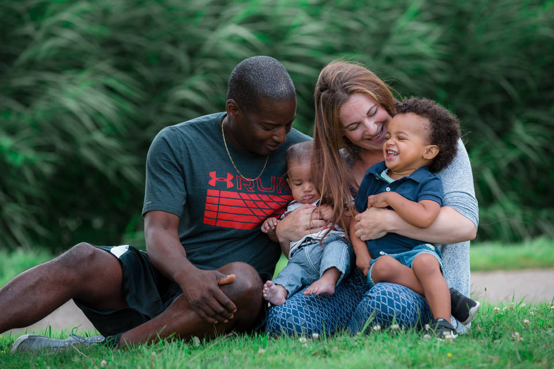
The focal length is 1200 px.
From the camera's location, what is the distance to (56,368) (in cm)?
472

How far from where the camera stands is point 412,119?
5.70 meters

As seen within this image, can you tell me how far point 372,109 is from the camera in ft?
20.1

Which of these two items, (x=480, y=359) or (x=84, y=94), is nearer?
(x=480, y=359)

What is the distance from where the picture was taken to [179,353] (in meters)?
4.68

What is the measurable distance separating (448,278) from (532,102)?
26.4 ft

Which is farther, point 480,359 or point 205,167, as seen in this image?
point 205,167

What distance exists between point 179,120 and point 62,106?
4.16 ft

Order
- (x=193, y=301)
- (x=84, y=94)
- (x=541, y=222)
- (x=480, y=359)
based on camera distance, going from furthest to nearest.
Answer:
(x=541, y=222)
(x=84, y=94)
(x=193, y=301)
(x=480, y=359)

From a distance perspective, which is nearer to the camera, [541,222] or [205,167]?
[205,167]

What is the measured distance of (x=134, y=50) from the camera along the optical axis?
11773 millimetres

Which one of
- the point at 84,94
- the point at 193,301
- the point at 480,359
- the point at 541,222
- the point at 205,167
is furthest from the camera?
the point at 541,222

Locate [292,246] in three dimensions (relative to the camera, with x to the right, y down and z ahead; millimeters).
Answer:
(82, 321, 6215)

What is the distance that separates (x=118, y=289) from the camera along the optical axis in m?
5.69

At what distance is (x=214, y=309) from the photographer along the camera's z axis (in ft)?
17.1

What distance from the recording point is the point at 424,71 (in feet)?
42.4

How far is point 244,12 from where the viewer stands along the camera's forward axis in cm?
1187

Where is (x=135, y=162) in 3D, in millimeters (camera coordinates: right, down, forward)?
(-1324, -208, 11242)

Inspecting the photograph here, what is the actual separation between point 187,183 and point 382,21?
23.6ft

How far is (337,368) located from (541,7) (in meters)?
9.69

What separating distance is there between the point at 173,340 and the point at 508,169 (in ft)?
27.1

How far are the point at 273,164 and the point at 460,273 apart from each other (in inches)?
53.8

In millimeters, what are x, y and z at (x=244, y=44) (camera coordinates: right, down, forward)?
(-319, -1393, 11969)
